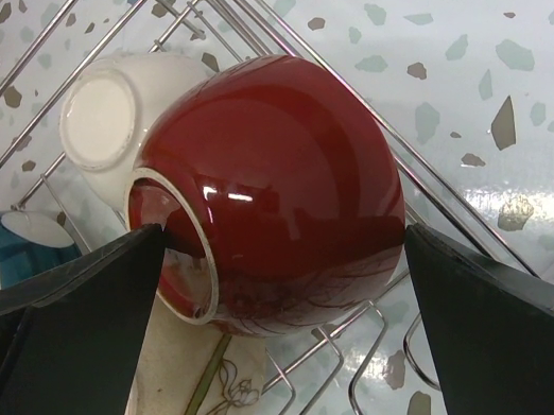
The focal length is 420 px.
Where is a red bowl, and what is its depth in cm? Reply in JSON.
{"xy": [264, 174], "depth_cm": 12.5}
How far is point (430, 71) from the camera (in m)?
0.22
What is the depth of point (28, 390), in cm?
7.3
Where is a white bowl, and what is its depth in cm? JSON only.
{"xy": [119, 97], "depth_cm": 20.7}
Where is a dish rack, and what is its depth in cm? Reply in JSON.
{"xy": [255, 31], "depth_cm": 25.9}
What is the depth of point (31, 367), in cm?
7.4
